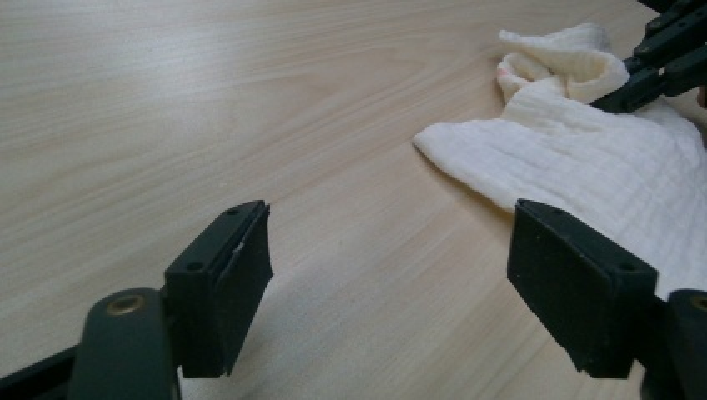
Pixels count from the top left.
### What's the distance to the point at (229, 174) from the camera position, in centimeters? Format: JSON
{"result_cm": 15.9}

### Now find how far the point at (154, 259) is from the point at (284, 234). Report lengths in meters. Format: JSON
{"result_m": 0.048}

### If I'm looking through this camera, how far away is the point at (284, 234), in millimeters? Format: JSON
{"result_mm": 149}

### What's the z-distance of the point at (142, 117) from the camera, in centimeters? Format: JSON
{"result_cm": 16.5}

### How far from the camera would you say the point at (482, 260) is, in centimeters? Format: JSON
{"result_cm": 16.4}

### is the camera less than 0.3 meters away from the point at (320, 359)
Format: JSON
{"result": true}

